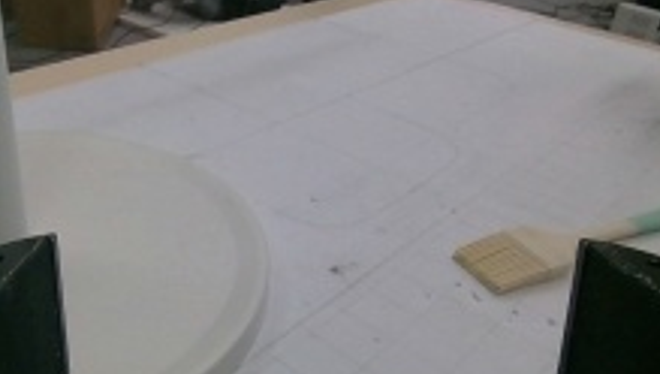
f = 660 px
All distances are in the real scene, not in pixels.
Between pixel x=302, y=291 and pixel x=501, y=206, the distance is 13.3cm.
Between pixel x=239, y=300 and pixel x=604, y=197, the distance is 22.7cm.
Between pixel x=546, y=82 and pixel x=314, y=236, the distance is 30.3cm.
